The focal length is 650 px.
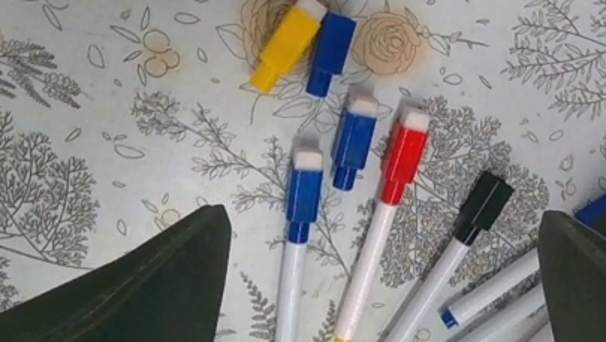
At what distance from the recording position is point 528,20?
0.883 ft

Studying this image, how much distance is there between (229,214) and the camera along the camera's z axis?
0.279m

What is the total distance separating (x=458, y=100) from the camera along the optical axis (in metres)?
0.276

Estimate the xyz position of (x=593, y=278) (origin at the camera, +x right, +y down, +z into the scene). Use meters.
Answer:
(0.050, 0.019, 0.105)

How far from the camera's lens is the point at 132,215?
0.273 m

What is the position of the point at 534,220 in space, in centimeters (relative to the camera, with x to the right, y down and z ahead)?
(11.2, 2.4, 30.0)

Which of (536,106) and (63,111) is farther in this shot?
(536,106)

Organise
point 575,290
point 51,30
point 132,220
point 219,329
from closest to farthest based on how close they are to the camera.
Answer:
1. point 575,290
2. point 51,30
3. point 132,220
4. point 219,329

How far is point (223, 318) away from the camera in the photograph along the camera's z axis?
0.962 feet

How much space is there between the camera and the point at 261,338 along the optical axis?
11.75 inches

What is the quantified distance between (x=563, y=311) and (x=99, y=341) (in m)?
0.085

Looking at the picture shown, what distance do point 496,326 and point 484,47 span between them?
13.6 centimetres

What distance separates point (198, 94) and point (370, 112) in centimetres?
6.9

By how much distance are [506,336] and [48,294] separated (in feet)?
0.876

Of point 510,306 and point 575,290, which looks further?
point 510,306

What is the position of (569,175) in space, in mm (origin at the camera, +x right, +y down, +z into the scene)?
(128, 2, 295)

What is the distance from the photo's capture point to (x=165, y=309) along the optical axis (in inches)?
4.40

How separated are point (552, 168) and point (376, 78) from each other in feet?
0.321

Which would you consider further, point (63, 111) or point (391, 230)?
point (391, 230)

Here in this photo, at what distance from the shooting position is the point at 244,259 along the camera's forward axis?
286mm

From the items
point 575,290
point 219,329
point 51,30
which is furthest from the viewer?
point 219,329

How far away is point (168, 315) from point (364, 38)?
17.5 centimetres

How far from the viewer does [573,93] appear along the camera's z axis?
0.282m
